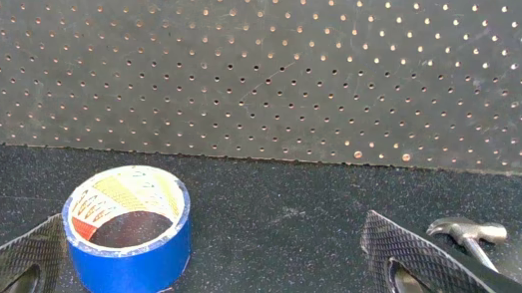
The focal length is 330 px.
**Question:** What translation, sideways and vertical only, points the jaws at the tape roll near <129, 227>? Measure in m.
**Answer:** Left by 0.077 metres, then down by 0.144 metres.

